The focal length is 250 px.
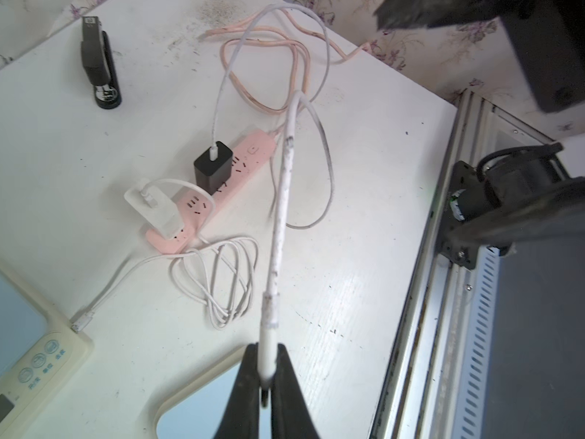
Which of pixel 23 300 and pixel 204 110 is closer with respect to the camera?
pixel 23 300

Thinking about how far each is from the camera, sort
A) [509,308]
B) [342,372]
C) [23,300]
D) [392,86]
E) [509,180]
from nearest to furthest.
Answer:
1. [23,300]
2. [342,372]
3. [509,180]
4. [509,308]
5. [392,86]

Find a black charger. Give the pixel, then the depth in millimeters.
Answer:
[212,167], 291 millimeters

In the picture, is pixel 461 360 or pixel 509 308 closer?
pixel 461 360

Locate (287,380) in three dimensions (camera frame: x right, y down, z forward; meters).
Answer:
(-0.002, 0.045, 0.074)

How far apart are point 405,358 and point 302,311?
0.159m

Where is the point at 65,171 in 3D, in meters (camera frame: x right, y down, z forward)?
(-0.317, -0.063, 0.311)

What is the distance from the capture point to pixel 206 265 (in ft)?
1.073

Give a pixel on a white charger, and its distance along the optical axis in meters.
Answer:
(155, 209), 0.251 meters

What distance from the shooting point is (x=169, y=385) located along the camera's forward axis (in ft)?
0.900

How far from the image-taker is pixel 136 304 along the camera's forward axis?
288mm

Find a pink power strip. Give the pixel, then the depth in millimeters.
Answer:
(247, 152), 371 millimeters

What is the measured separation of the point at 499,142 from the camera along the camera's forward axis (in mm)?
589

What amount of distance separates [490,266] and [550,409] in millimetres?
197

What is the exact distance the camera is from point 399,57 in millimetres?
627

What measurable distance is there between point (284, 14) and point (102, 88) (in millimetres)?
412

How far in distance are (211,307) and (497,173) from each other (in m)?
0.433

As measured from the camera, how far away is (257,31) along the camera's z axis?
19.72 inches

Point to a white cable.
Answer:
(282,212)

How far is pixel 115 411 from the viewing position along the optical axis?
252 mm

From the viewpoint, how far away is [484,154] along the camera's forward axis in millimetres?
561
